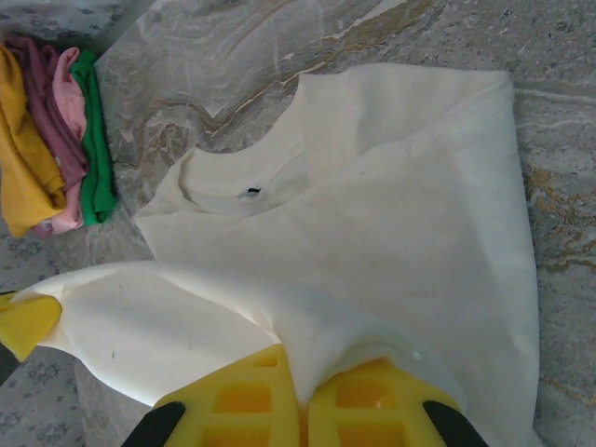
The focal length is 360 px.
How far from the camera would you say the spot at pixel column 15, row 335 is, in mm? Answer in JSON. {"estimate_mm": 231}
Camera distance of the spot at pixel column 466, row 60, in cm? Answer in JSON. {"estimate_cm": 16.6}
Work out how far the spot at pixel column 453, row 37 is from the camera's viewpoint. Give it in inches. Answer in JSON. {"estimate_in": 6.6}
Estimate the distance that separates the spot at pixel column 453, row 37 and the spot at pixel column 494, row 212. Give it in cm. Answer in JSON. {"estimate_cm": 8.4}
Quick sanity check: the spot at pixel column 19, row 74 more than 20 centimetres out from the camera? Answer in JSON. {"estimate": true}
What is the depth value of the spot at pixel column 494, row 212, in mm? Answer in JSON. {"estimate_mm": 159}
